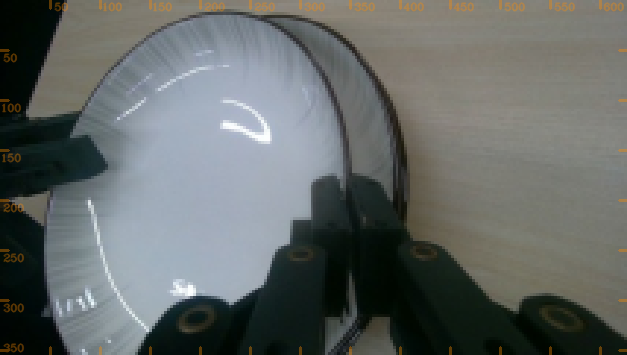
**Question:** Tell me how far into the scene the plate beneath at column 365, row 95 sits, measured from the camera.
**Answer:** about 4.8 inches

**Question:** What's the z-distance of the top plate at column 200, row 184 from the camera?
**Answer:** about 7.7 inches

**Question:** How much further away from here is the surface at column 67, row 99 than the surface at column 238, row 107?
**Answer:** about 7.5 inches

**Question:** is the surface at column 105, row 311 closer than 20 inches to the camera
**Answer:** yes

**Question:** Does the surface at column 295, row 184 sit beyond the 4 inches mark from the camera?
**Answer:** yes

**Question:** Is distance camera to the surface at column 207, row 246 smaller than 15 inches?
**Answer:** yes

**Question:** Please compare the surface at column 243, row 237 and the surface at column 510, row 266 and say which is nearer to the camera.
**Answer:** the surface at column 510, row 266

